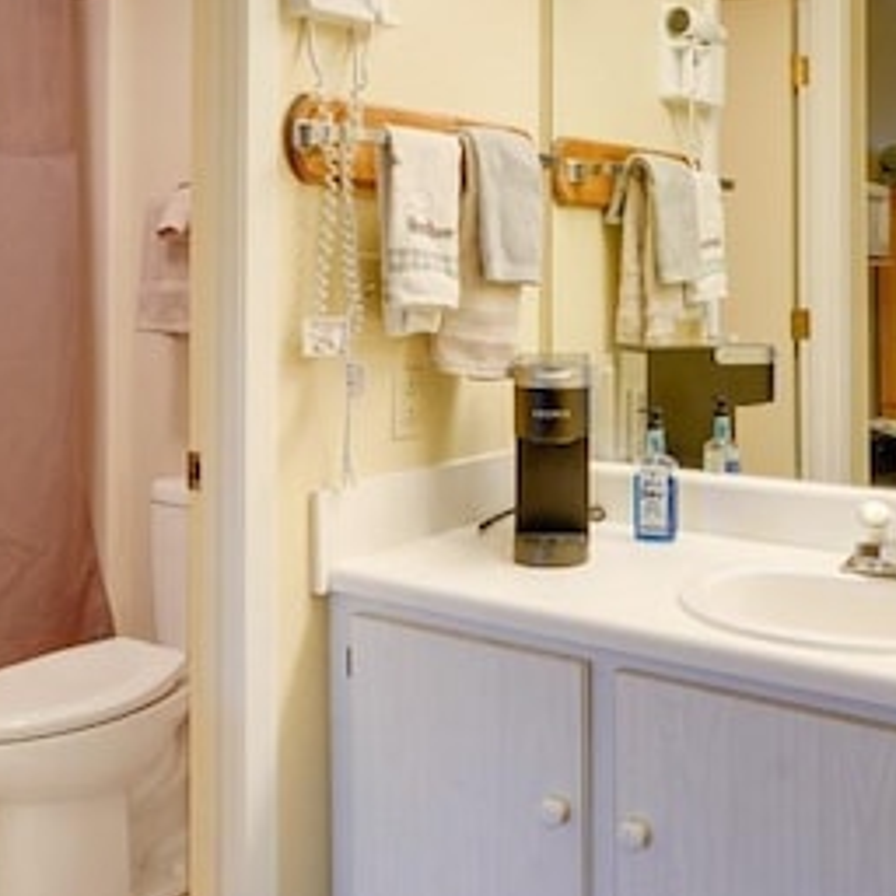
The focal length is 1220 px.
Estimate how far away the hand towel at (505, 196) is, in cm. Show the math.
Edge pixels: (501, 128), (518, 286)
Real size: about 25.6 cm
Size in the image = sqrt((518 - 501)^2 + (286 - 128)^2) = 159 px
Distance from the camera = focal length * real size / size in the image = 1220 * 25.6 / 159 = 196.4 cm
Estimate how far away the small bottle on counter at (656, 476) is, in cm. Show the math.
Edge pixels: (656, 410), (655, 543)
Real size: about 21.6 cm
Size in the image = sqrt((656 - 655)^2 + (543 - 410)^2) = 133 px
Distance from the camera = focal length * real size / size in the image = 1220 * 21.6 / 133 = 198.1 cm
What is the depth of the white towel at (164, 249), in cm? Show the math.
Edge pixels: (173, 185), (171, 336)
Real size: about 37.0 cm
Size in the image = sqrt((173 - 171)^2 + (336 - 185)^2) = 151 px
Distance from the camera = focal length * real size / size in the image = 1220 * 37.0 / 151 = 298.9 cm
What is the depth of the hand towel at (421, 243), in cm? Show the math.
Edge pixels: (421, 128), (421, 334)
Real size: about 30.9 cm
Size in the image = 334 - 128 = 206 px
Distance from the camera = focal length * real size / size in the image = 1220 * 30.9 / 206 = 183.0 cm
